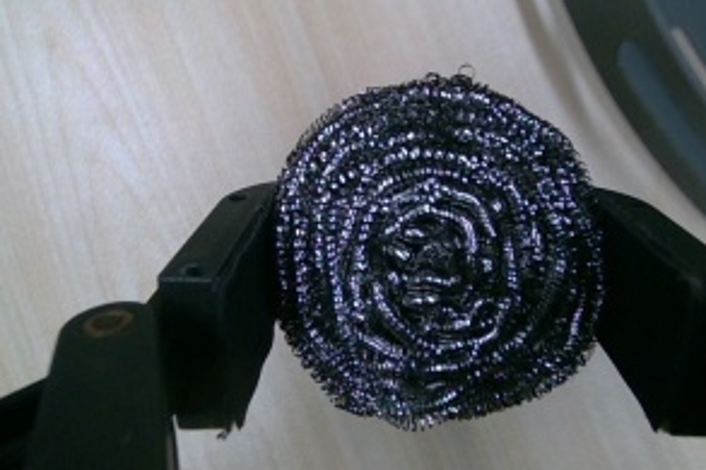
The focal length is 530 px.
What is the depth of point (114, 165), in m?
0.170
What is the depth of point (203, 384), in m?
0.068
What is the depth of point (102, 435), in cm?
4.8
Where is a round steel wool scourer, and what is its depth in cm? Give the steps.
Location: (439, 239)
Edge pixels: (278, 257), (598, 245)
Span in pixels = sqrt((598 - 278)**2 + (257 - 245)**2) = 320 px
Physical span ~ 5.1 cm
Depth = focal length * physical span / span in pixels = 530 * 5.1 / 320 = 8.4 cm
